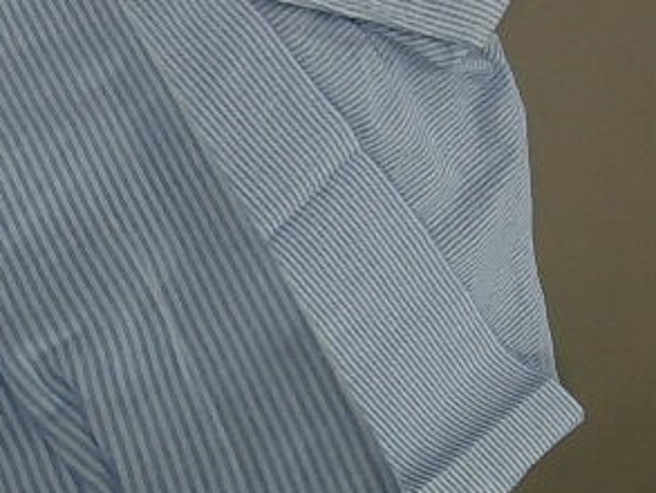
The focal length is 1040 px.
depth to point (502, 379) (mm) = 450
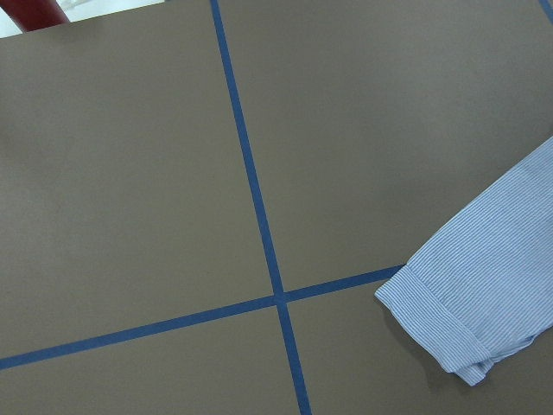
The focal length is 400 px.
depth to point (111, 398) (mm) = 372
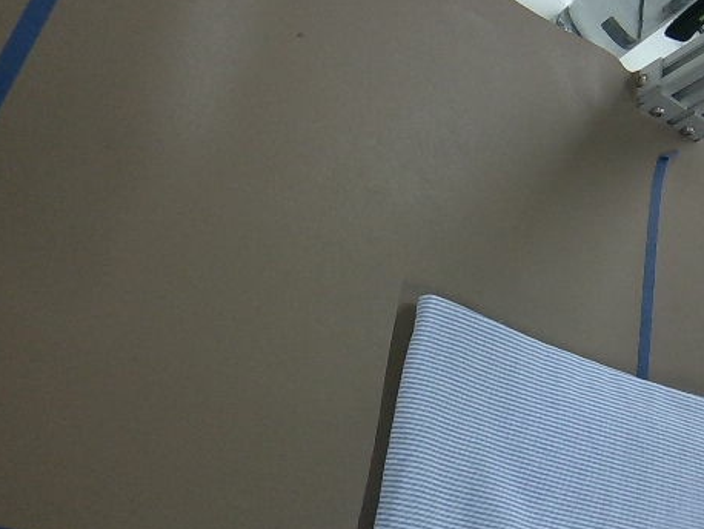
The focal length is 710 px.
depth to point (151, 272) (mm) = 333
